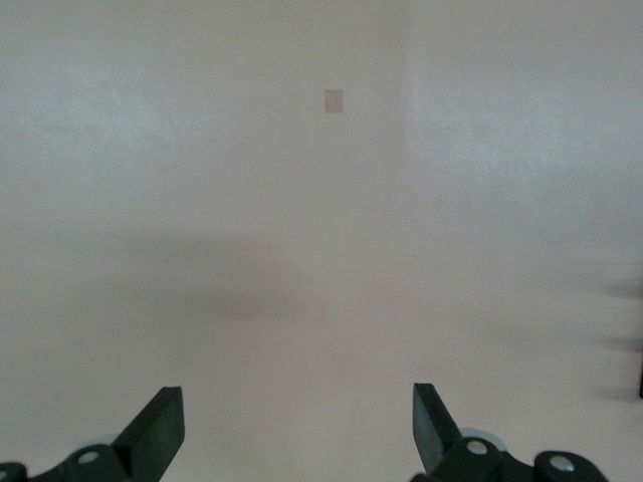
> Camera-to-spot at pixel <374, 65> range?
The camera is 19.8 inches from the spot at pixel <374, 65>.
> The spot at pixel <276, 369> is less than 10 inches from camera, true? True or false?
False.
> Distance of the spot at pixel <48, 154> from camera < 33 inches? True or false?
True.
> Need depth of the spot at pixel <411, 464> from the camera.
I'd say 23.0 inches.
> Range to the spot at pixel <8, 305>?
About 22.9 inches.
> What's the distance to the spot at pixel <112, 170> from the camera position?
Roughly 21.4 inches from the viewpoint.
